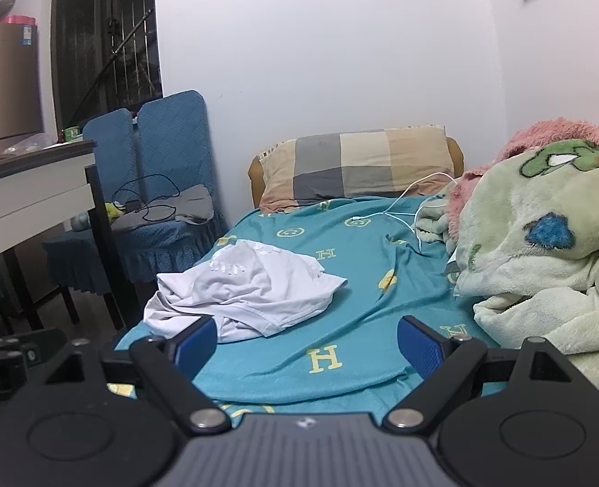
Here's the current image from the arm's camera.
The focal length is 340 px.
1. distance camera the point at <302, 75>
Approx. 1292 millimeters
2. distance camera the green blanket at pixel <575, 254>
Approx. 267 millimeters
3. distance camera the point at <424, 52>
Approx. 1166 millimeters
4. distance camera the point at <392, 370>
Approx. 370 millimeters
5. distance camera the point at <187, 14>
Approx. 1257 millimeters
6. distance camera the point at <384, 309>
Approx. 498 millimeters
